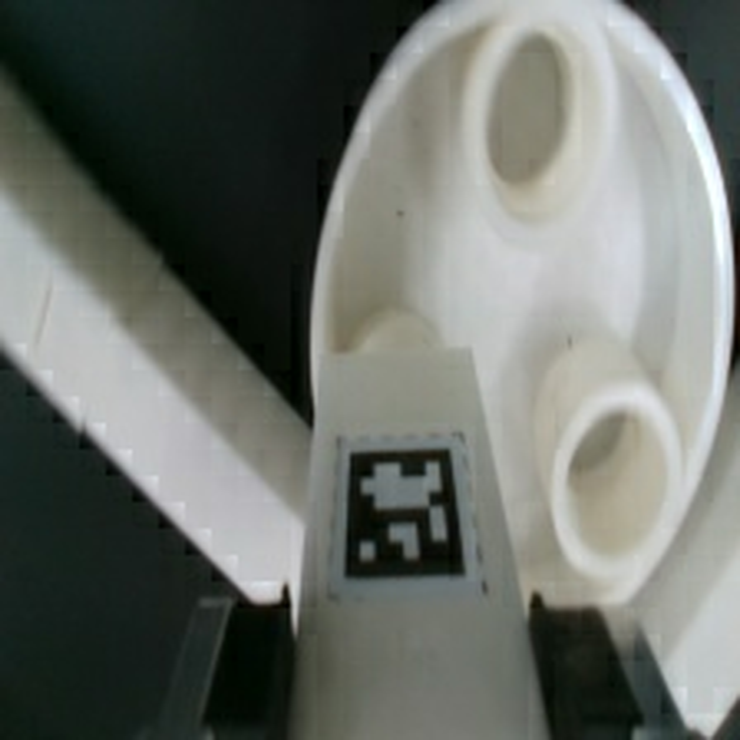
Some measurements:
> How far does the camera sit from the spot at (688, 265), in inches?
5.7
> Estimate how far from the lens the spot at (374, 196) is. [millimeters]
151
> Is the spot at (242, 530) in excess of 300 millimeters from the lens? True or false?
false
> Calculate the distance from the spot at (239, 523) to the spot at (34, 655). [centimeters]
11.0
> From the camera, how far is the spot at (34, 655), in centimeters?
19.6
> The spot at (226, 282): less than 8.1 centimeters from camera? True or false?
false
